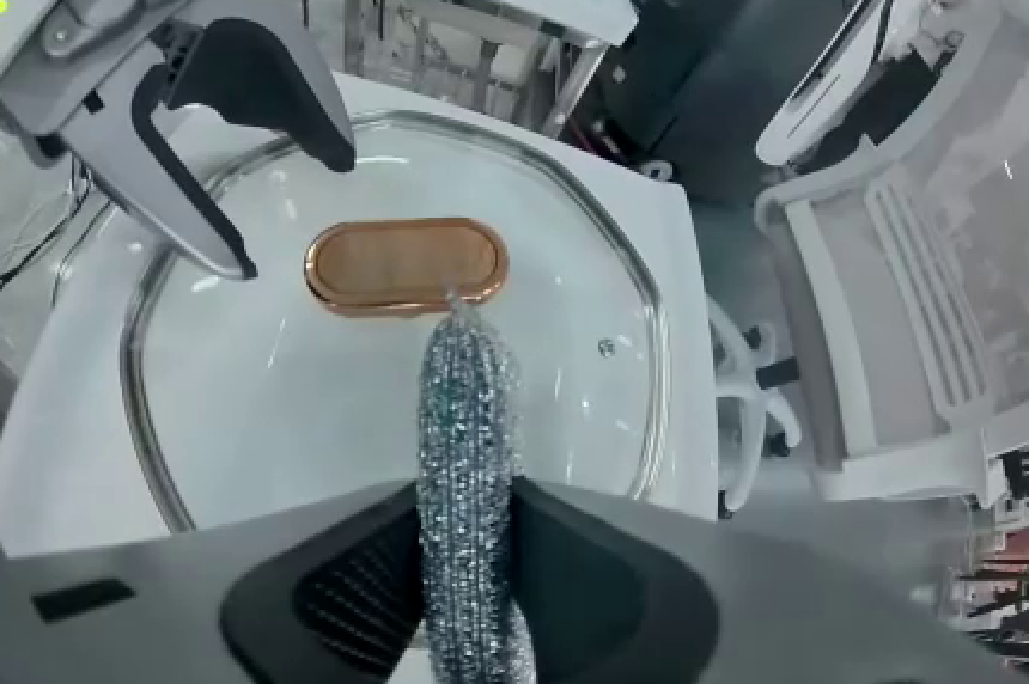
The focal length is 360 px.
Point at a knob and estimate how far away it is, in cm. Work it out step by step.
Pixel: (405, 264)
Edges: (304, 271), (507, 261)
Span in pixels = √((507 - 304)² + (271 - 261)²) = 203 px
Real span ≈ 7.5 cm
Distance from the camera = focal length · real span / span in pixels = 360 · 7.5 / 203 = 13.3 cm
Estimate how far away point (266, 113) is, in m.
0.164
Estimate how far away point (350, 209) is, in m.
0.217
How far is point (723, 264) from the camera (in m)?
1.017
